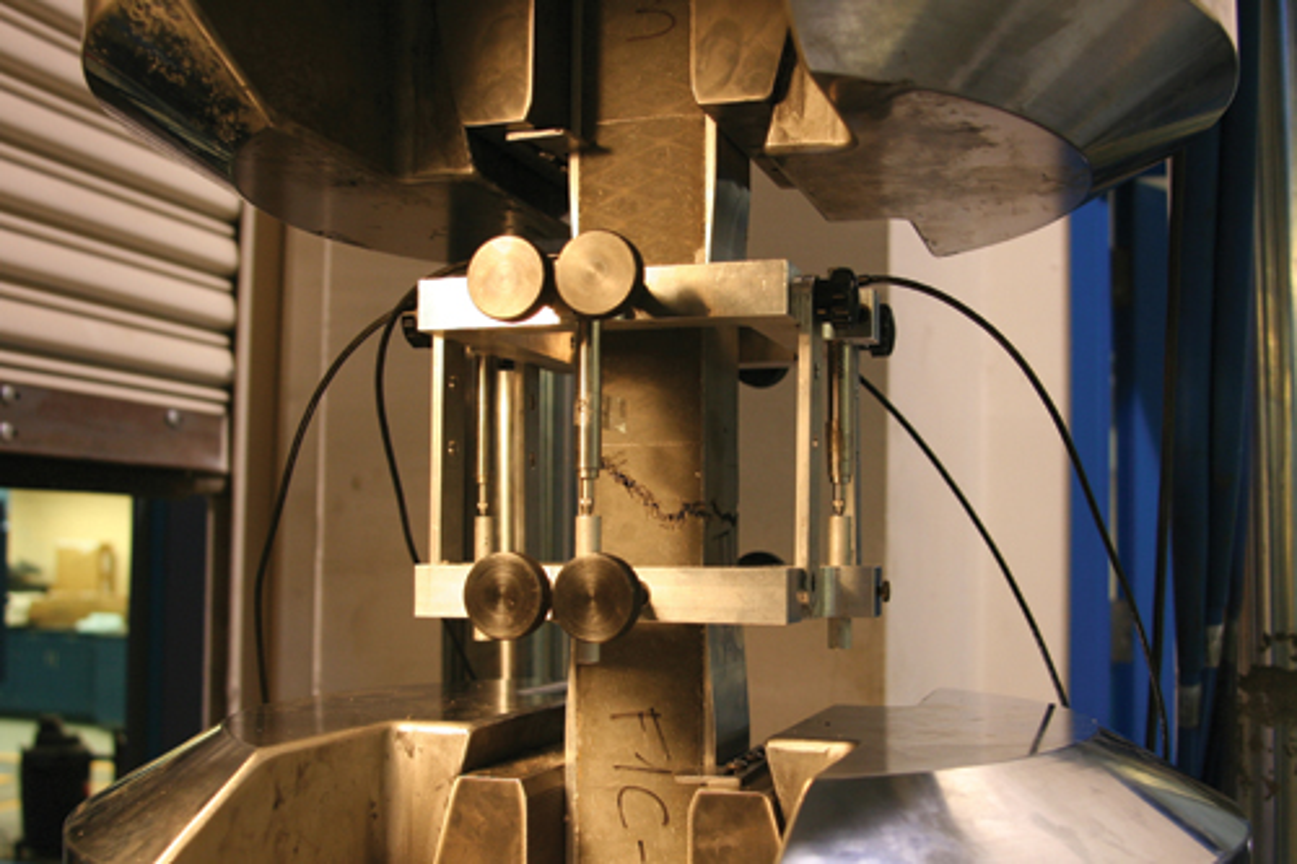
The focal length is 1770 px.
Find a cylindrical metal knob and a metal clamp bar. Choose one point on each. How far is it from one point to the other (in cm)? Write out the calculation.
Cylindrical metal knob: pixel (597, 598), depth ~ 86.0 cm
Metal clamp bar: pixel (696, 595), depth ~ 87.9 cm
Offset across the image ~ 4.8 cm
Depth offset = 87.9 - 86.0 = 1.9 cm
Straight-line distance = sqrt(offset across the image**2 + depth offset**2) = sqrt(4.8**2 + 1.9**2) = 5.2 cm
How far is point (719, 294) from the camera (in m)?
0.908
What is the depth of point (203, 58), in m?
0.959
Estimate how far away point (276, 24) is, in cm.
98.3
